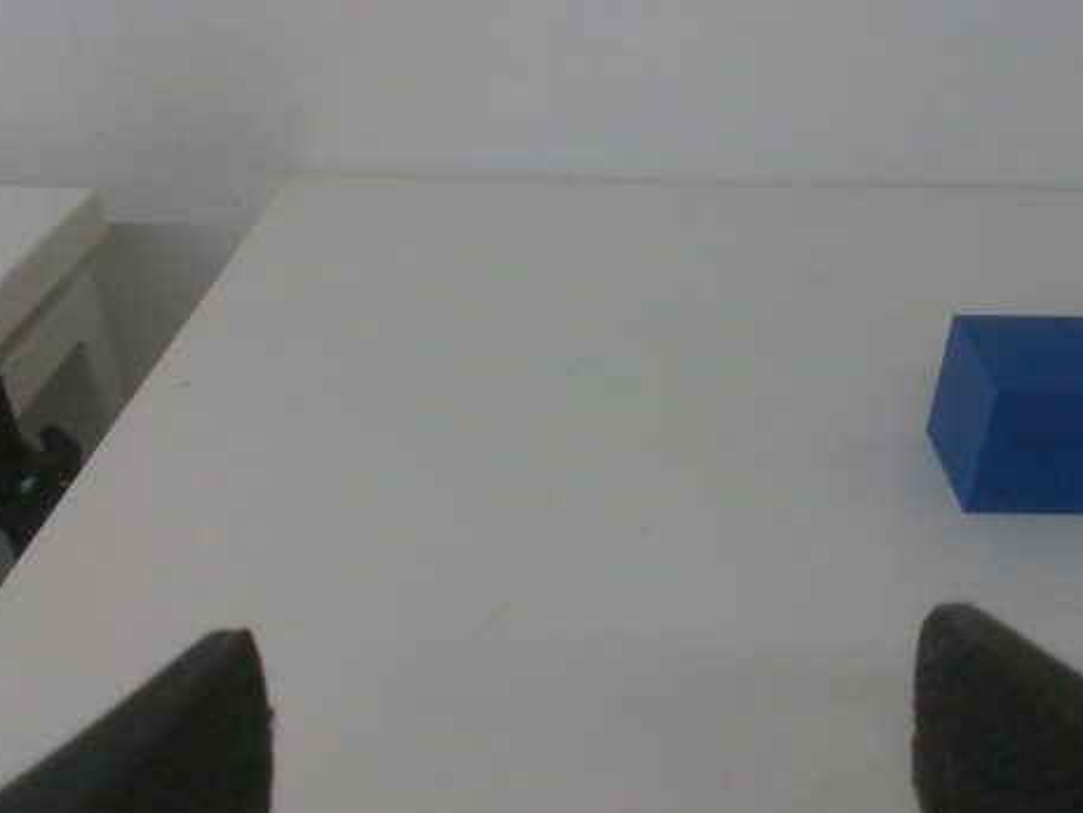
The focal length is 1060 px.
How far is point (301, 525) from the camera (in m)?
0.361
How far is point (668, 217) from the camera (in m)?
0.579
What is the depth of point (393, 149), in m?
0.621
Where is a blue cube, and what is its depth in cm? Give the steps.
Pixel: (1039, 417)
Edge pixels: (1041, 316), (1041, 513)
Size in pixels = 513 − 316 = 197 px
Actual size ≈ 6.8 cm
Depth = focal length × actual size ÷ size in pixels = 1060 × 6.8 ÷ 197 = 36.6 cm
